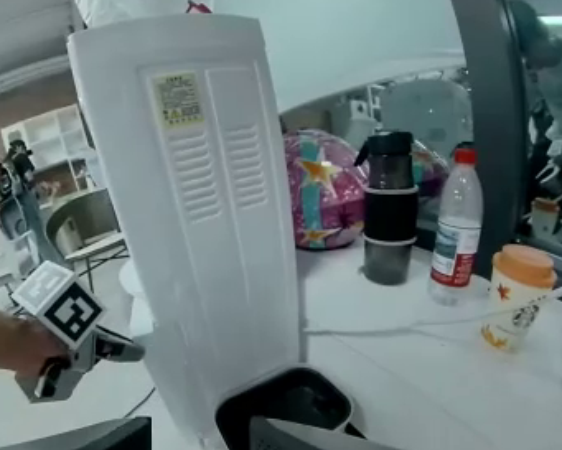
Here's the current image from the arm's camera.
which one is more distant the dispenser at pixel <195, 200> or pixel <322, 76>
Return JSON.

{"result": "pixel <322, 76>"}

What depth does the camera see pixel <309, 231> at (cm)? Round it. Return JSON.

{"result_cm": 58}

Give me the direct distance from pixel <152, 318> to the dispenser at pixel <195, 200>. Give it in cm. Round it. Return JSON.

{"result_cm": 20}

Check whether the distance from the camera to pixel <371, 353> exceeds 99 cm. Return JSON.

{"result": false}

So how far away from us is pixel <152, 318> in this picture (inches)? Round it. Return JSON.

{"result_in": 13}

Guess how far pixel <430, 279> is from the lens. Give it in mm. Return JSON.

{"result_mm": 420}

